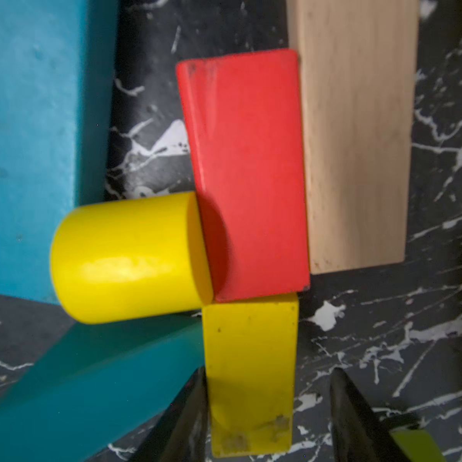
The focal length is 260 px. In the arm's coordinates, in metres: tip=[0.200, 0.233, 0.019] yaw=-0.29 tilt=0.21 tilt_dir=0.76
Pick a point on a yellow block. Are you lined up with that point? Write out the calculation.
Yellow block: at (248, 328)
Where the gripper would land: (271, 381)
Offset right in the image: about -0.008 m
Offset up in the image: about 0.027 m
Image right, in the arm's axes = (cos(yaw), sin(yaw)) = (cos(-0.29), sin(-0.29)) = (0.958, -0.286)
Image up, in the arm's axes = (-sin(yaw), cos(yaw)) = (0.286, 0.958)
Move = offset right * image right + offset up * image up = -0.008 * (0.958, -0.286) + 0.027 * (0.286, 0.958) = (0.000, 0.028) m
New position = tip + move = (0.200, 0.233) + (0.000, 0.028) = (0.200, 0.261) m
Length of the move = sqrt(0.000^2 + 0.028^2) = 0.028 m
Lined up (within 0.02 m)? 0.028 >= 0.02, so no
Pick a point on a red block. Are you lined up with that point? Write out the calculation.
Red block: at (238, 90)
Where the gripper would land: (271, 381)
Offset right in the image: about -0.010 m
Offset up in the image: about 0.088 m
Image right, in the arm's axes = (cos(yaw), sin(yaw)) = (cos(-0.29), sin(-0.29)) = (0.958, -0.286)
Image up, in the arm's axes = (-sin(yaw), cos(yaw)) = (0.286, 0.958)
Move = offset right * image right + offset up * image up = -0.010 * (0.958, -0.286) + 0.088 * (0.286, 0.958) = (0.016, 0.087) m
New position = tip + move = (0.200, 0.233) + (0.016, 0.087) = (0.216, 0.320) m
Length of the move = sqrt(0.016^2 + 0.087^2) = 0.088 m
Lined up (within 0.02 m)? 0.088 >= 0.02, so no
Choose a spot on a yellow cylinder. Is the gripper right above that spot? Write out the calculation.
Yellow cylinder: at (128, 254)
Where the gripper would land: (271, 381)
Offset right in the image: about -0.035 m
Offset up in the image: about 0.054 m
Image right, in the arm's axes = (cos(yaw), sin(yaw)) = (cos(-0.29), sin(-0.29)) = (0.958, -0.286)
Image up, in the arm's axes = (-sin(yaw), cos(yaw)) = (0.286, 0.958)
Move = offset right * image right + offset up * image up = -0.035 * (0.958, -0.286) + 0.054 * (0.286, 0.958) = (-0.018, 0.062) m
New position = tip + move = (0.200, 0.233) + (-0.018, 0.062) = (0.182, 0.295) m
Length of the move = sqrt((-0.018)^2 + 0.062^2) = 0.065 m
Lined up (within 0.02 m)? 0.065 >= 0.02, so no
